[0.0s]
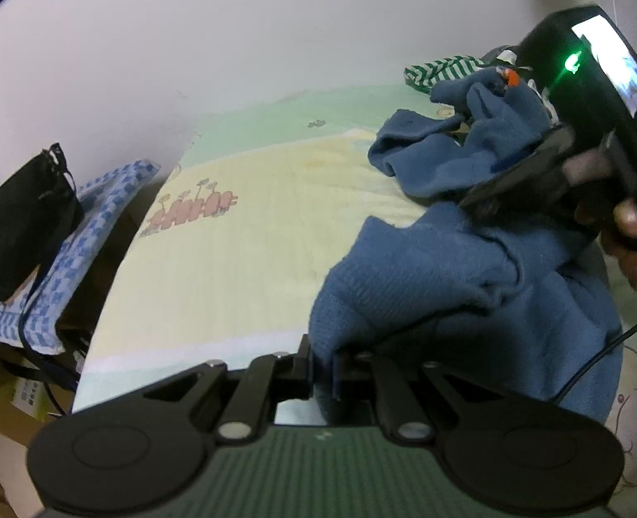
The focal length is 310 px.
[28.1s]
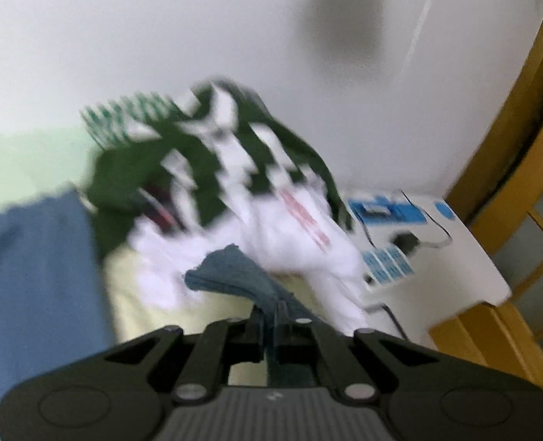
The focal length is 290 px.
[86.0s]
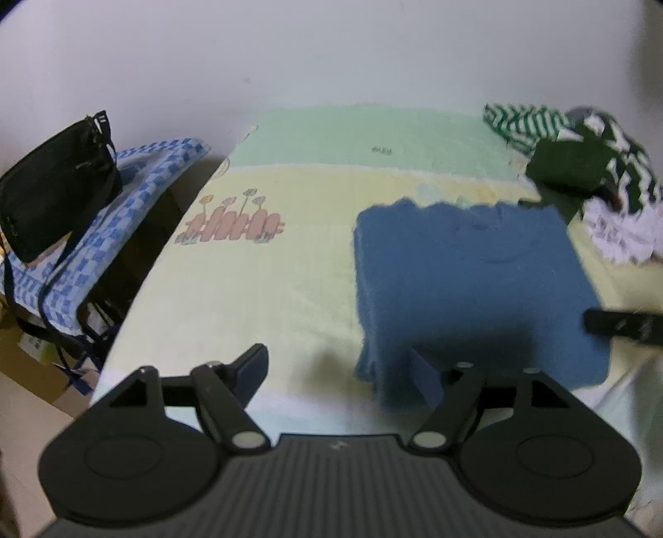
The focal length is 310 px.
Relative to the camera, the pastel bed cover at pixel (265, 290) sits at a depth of 27.6 centimeters.
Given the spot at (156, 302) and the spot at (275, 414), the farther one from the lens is the spot at (156, 302).
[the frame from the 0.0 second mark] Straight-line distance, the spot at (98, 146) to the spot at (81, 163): 8.5 centimeters.
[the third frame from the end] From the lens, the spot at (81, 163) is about 60.7 centimeters away.
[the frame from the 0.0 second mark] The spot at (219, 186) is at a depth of 37.8 centimeters.
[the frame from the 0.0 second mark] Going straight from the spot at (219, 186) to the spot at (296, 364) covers 32.5 centimeters.
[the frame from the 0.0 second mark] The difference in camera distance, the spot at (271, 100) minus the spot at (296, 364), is 48.7 centimeters.
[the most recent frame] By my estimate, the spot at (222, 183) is 38.9 centimeters from the camera.
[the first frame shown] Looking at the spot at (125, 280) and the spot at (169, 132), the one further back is the spot at (169, 132).
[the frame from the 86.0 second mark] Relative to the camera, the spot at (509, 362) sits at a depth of 15.9 centimeters.
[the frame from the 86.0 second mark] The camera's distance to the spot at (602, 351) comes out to 14.9 centimeters.
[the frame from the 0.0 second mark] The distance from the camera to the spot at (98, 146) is 58.9 centimeters.
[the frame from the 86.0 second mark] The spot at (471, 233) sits 23.3 centimeters from the camera.
